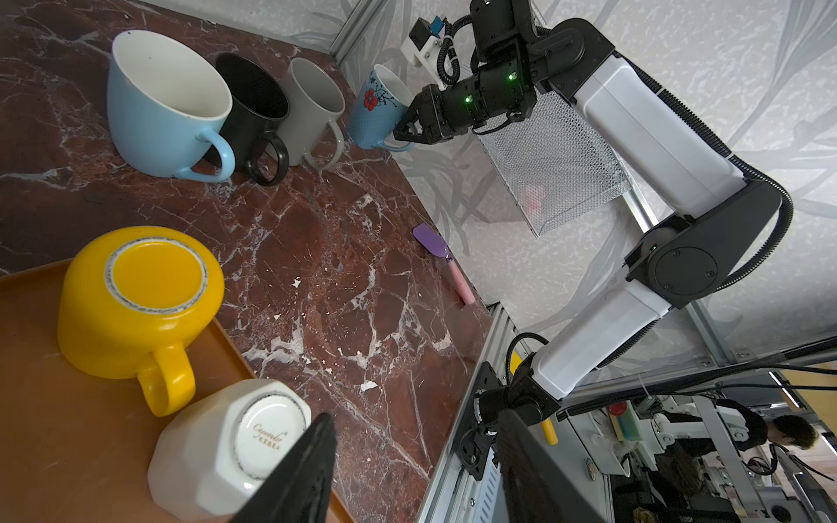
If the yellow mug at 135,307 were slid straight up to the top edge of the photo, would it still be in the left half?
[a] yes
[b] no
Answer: [a] yes
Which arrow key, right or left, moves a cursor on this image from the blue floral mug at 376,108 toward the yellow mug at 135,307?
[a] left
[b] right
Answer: [a] left
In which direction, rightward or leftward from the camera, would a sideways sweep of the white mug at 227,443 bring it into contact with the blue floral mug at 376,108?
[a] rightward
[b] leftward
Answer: [a] rightward
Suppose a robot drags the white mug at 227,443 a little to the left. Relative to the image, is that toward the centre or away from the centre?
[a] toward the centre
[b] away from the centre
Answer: [b] away from the centre
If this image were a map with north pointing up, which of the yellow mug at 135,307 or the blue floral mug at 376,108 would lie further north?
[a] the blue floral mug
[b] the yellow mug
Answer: [a] the blue floral mug
